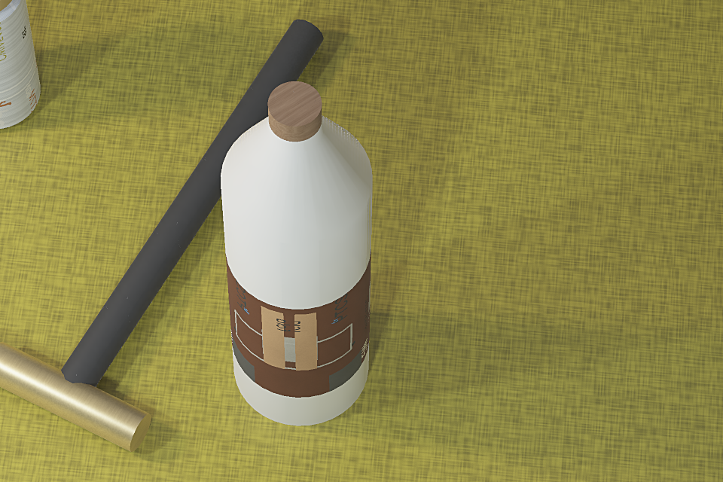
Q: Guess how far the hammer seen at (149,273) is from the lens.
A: about 1.80 meters
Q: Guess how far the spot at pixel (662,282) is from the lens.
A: about 1.83 meters
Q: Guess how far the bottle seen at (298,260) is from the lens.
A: about 1.59 meters
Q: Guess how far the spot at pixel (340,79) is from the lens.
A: about 1.91 meters
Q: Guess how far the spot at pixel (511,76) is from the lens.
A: about 1.91 meters
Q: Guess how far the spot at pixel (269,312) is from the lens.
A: about 1.65 meters
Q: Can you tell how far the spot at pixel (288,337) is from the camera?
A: about 1.67 meters
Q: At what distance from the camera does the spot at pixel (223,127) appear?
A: about 1.86 meters
